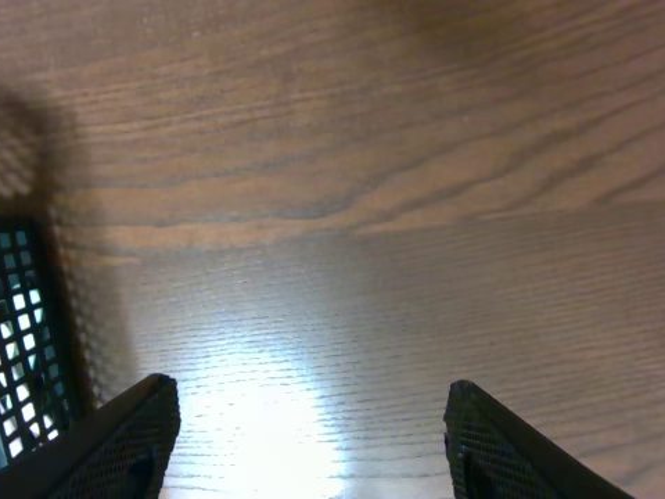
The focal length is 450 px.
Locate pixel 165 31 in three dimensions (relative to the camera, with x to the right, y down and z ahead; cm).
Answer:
(-10.3, -13.5, 27.0)

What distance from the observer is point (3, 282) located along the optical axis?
24.2 cm

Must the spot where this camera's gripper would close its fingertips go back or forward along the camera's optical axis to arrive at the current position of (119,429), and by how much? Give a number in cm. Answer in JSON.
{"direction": "back", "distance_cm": 2.8}

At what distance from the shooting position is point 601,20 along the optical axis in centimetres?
25.9

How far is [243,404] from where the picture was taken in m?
0.30

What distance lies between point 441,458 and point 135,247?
0.795ft

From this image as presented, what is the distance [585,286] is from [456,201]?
93 millimetres

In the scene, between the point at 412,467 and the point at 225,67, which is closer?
the point at 225,67

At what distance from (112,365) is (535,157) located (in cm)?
30.1

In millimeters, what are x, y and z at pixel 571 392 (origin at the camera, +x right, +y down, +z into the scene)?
(149, 89, 287)

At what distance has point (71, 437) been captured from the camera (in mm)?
62

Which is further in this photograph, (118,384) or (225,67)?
(118,384)

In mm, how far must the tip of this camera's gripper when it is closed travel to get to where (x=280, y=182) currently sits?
201

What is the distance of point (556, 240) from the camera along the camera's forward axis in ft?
0.90

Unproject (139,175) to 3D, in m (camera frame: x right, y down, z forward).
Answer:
(-0.124, -0.048, 0.282)

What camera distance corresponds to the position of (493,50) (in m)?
0.26

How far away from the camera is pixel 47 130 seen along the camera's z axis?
281 mm

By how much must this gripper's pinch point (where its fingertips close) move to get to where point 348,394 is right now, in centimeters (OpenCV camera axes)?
(1.5, 6.0, 19.8)

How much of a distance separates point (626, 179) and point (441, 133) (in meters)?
0.11

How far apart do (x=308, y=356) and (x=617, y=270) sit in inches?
7.68

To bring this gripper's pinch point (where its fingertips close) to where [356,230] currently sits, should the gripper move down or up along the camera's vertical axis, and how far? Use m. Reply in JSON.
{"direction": "up", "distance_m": 0.046}

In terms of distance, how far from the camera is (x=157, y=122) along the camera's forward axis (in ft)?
0.91

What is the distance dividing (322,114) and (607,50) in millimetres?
166

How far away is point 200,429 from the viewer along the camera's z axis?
0.986 feet
